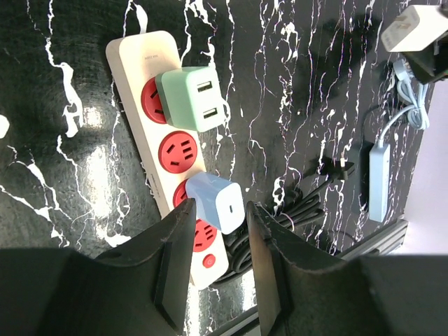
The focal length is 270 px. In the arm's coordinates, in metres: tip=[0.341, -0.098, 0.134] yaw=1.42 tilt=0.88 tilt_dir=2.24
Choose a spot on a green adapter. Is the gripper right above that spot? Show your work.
Green adapter: at (189, 90)
Going straight down, the gripper lands at: (134, 162)
Offset right in the image ≈ 0.010 m
Offset up in the image ≈ 0.061 m
Image right, in the arm's axes = (cos(yaw), sin(yaw)) = (cos(1.42), sin(1.42)) = (0.150, 0.989)
Image up, in the arm's axes = (-sin(yaw), cos(yaw)) = (-0.989, 0.150)
Move = offset right * image right + offset up * image up = 0.010 * (0.150, 0.989) + 0.061 * (-0.989, 0.150) = (-0.059, 0.019) m
Target = tip + move = (0.341, -0.098) + (-0.059, 0.019) = (0.282, -0.079) m
Distance to move = sqrt((-0.059)^2 + 0.019^2) = 0.062 m
Lined up (within 0.02 m)? 0.062 >= 0.02, so no
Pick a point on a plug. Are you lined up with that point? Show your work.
Plug: at (218, 196)
Going straight down, the gripper lands at: (134, 162)
Offset right in the image ≈ 0.037 m
Offset up in the image ≈ -0.018 m
Image right, in the arm's axes = (cos(yaw), sin(yaw)) = (cos(1.42), sin(1.42)) = (0.150, 0.989)
Image up, in the arm's axes = (-sin(yaw), cos(yaw)) = (-0.989, 0.150)
Move = offset right * image right + offset up * image up = 0.037 * (0.150, 0.989) + (-0.018) * (-0.989, 0.150) = (0.023, 0.034) m
Target = tip + move = (0.341, -0.098) + (0.023, 0.034) = (0.364, -0.064) m
Distance to move = sqrt(0.023^2 + 0.034^2) = 0.041 m
Lined up (within 0.02 m)? 0.041 >= 0.02, so no
